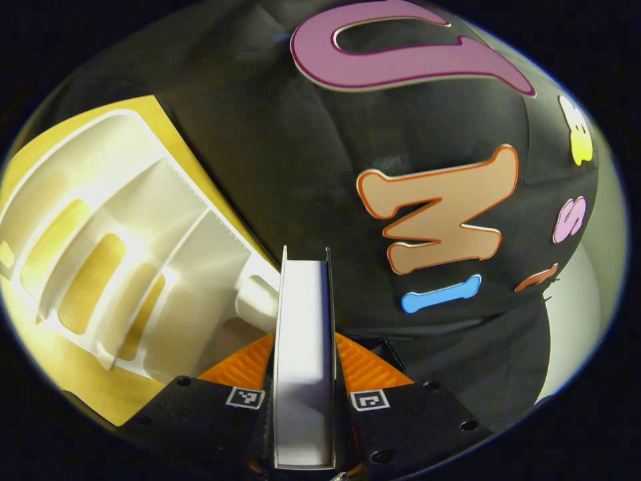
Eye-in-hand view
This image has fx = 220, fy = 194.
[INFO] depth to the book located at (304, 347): 11.1 cm.
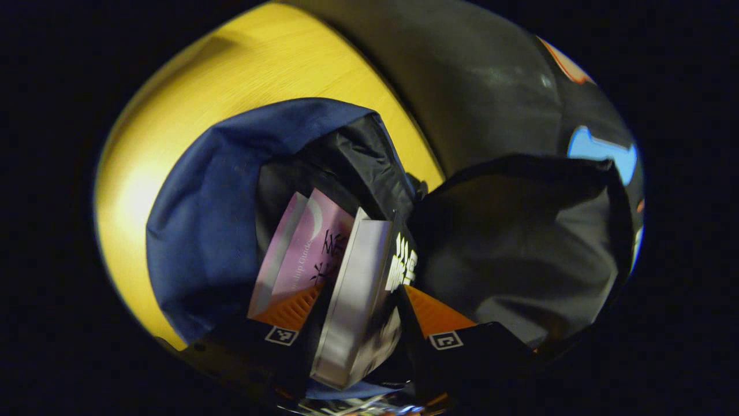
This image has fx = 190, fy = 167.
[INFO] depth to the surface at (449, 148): 33.5 cm.
